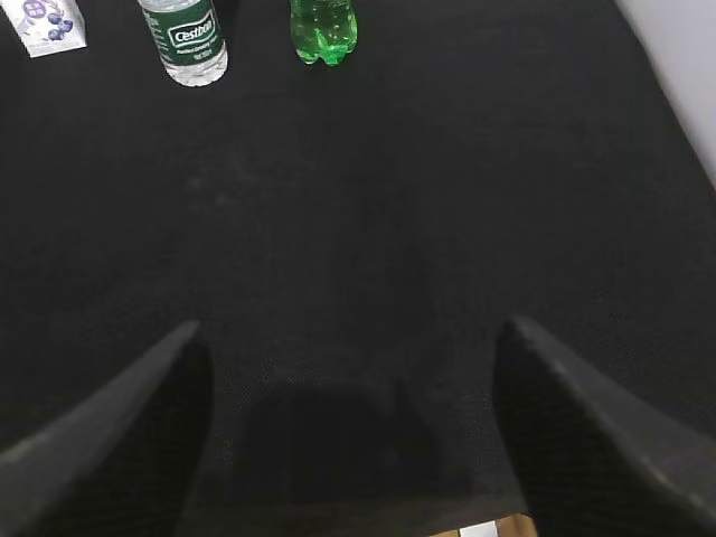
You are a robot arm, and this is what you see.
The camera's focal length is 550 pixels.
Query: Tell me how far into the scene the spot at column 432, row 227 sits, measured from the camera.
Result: about 38.0 centimeters
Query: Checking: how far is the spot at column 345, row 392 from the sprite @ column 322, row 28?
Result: about 31.1 centimeters
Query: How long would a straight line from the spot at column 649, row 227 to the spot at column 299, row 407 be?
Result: about 25.7 centimeters
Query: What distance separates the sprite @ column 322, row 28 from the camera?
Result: about 47.0 centimeters
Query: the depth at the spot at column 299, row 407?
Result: about 31.4 centimeters
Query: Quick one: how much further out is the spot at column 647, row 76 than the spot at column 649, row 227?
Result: about 8.4 centimeters
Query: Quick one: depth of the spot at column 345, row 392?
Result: about 31.8 centimeters
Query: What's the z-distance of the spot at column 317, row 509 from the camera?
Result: about 28.4 centimeters
